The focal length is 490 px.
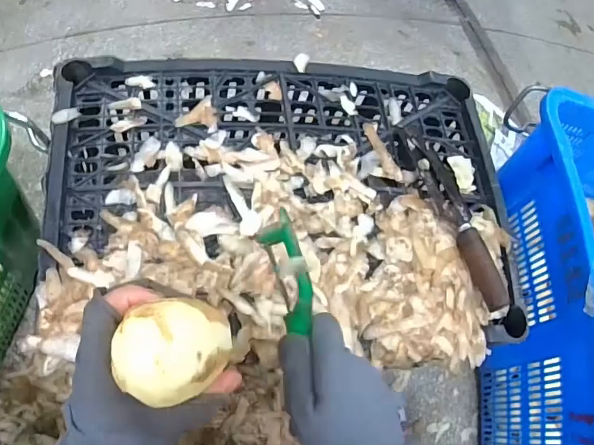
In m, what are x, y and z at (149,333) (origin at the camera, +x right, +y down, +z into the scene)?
(-0.070, 0.053, 0.219)

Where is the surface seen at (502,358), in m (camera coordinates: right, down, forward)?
(0.354, 0.202, 0.737)

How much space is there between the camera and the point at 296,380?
0.970ft

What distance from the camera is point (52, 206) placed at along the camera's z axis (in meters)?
0.460

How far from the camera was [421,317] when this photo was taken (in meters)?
0.517

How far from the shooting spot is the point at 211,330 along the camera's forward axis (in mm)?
245

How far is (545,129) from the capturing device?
2.058 feet

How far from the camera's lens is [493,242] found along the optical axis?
58.1 centimetres

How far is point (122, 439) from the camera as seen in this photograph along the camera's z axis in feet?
0.769

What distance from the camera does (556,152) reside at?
0.600 metres

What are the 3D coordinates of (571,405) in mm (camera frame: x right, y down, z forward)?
(386, 211, 546)

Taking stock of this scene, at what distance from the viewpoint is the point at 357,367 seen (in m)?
0.301
